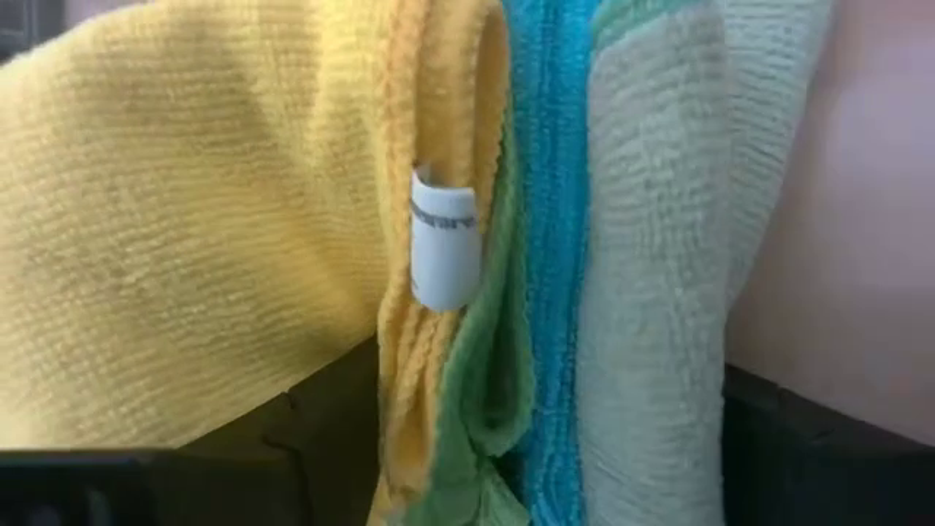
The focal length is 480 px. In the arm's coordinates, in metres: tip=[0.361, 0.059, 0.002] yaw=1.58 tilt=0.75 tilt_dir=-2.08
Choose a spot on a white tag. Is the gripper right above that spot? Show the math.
White tag: at (443, 240)
Spot straight below the gripper: (514, 345)
Error right in the picture: about 0.012 m (as if seen from straight overhead; perspective puts the point's pixel left of the landing spot)
Error up in the picture: about 0.022 m
Picture right, in the arm's axes = (cos(yaw), sin(yaw)) = (cos(1.58), sin(1.58)) = (-0.009, 1.000)
Picture up, in the arm's axes = (-sin(yaw), cos(yaw)) = (-1.000, -0.009)
Move = error right * picture right + error up * picture up = 0.012 * (-0.009, 1.000) + 0.022 * (-1.000, -0.009) = (-0.022, 0.012) m
New position = tip + move = (0.361, 0.059) + (-0.022, 0.012) = (0.339, 0.071) m
Distance to move = sqrt((-0.022)^2 + 0.012^2) = 0.025 m
Lined up (within 0.02 m)? 0.025 >= 0.02, so no
